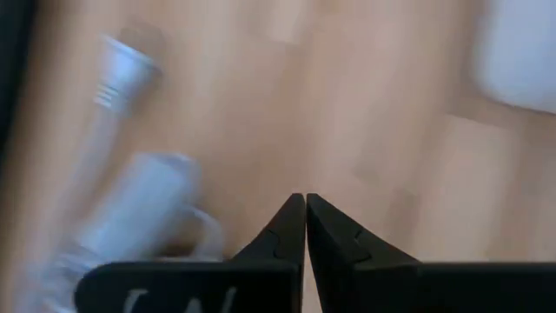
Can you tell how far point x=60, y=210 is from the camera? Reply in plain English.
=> Point x=60, y=210 appears at a camera distance of 17.2 centimeters.
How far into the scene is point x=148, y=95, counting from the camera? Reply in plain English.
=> The estimated depth of point x=148, y=95 from the camera is 17.2 centimeters.
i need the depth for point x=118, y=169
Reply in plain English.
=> The depth of point x=118, y=169 is 17.3 centimeters.
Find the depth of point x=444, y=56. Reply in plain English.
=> The distance between the lens and point x=444, y=56 is 16.7 centimeters.
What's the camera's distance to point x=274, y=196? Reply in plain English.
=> Point x=274, y=196 sits 17.1 centimeters from the camera.
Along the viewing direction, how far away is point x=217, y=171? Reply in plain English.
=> From the viewpoint of this photo, point x=217, y=171 is 17.2 centimeters away.
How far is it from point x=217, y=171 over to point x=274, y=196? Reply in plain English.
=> Point x=217, y=171 and point x=274, y=196 sit about 3.8 centimeters from each other.
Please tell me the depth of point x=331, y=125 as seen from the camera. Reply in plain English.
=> Point x=331, y=125 lies at roughly 17.0 centimeters from the camera.
